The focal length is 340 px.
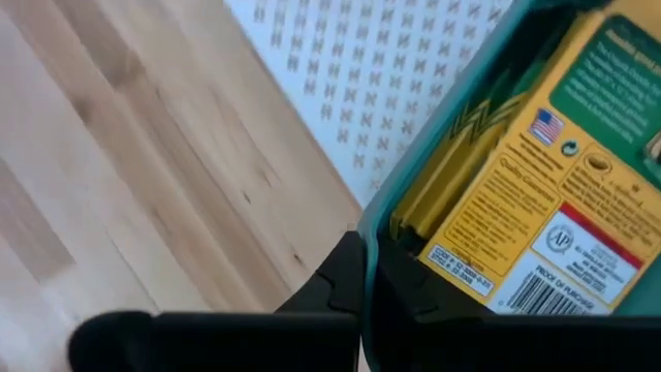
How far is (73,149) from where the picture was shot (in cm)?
32.6

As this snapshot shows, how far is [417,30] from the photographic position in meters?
0.179

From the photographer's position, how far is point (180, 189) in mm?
327

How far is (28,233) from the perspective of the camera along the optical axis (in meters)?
0.333

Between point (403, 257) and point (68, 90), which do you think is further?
point (68, 90)

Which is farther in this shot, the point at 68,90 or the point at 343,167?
the point at 68,90

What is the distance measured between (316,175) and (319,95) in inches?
5.75

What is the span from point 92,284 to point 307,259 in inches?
8.61

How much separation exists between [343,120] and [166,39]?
0.236 meters

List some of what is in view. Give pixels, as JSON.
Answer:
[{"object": "yellow-and-green crayon box", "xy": [516, 227]}]

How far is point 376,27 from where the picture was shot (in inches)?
7.08

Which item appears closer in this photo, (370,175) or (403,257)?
(403,257)

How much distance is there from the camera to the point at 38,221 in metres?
0.332

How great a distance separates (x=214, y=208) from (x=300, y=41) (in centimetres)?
20.2

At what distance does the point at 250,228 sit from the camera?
32.9cm

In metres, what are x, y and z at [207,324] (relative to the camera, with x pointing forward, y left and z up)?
(0.035, 0.013, -0.014)

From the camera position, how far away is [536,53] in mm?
122

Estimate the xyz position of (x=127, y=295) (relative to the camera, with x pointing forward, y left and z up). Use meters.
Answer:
(0.336, 0.205, -0.107)
